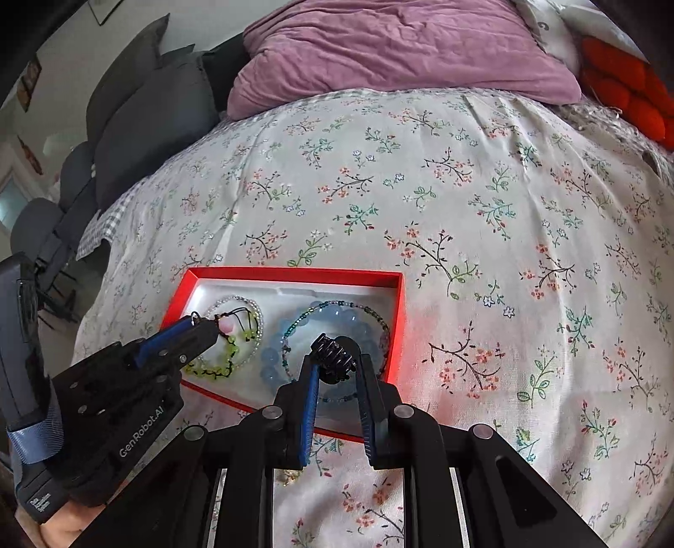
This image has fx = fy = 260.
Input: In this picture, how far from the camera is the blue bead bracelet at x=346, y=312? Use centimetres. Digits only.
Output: 15.4
